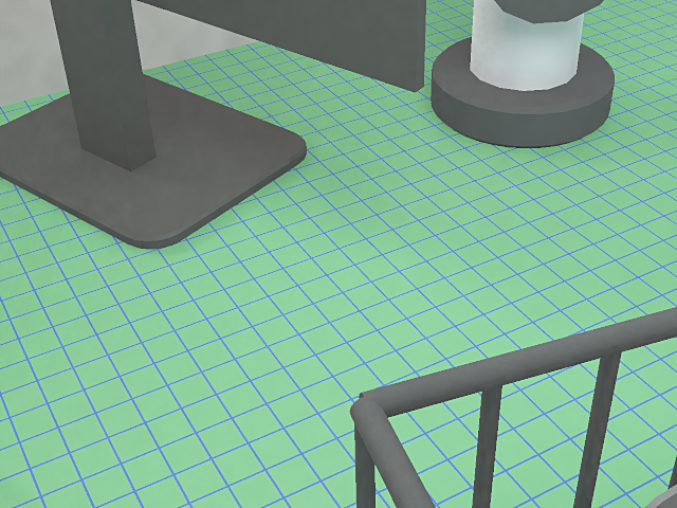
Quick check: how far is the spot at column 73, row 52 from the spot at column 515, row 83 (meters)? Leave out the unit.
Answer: 0.322
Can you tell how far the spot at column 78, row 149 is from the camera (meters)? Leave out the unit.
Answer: 0.729
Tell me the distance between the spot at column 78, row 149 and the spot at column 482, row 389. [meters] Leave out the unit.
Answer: 0.493
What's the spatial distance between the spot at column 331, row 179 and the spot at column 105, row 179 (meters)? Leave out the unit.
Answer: 0.162
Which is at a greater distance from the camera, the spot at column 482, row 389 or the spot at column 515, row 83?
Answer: spot at column 515, row 83
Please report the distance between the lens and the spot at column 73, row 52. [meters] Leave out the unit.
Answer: 0.673
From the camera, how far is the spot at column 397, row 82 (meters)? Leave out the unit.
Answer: 0.532
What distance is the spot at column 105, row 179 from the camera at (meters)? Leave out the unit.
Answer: 0.694
